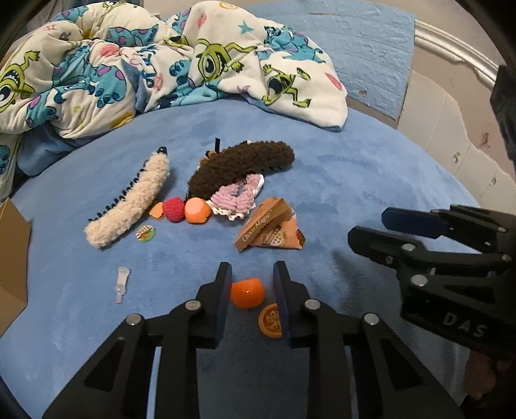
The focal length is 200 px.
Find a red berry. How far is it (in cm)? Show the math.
Location: (173, 207)
Edge pixels: (173, 197), (173, 222)
Span in pixels = 222 − 197 = 25 px
Real span ≈ 2.4 cm
Depth = focal length × real span / span in pixels = 200 × 2.4 / 25 = 19.2 cm
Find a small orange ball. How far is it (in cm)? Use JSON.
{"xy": [248, 293], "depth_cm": 12.4}
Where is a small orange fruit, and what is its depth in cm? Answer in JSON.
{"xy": [269, 325], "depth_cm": 11.9}
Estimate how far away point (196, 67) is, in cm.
43.2
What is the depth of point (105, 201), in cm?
21.2
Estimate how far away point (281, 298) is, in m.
0.09
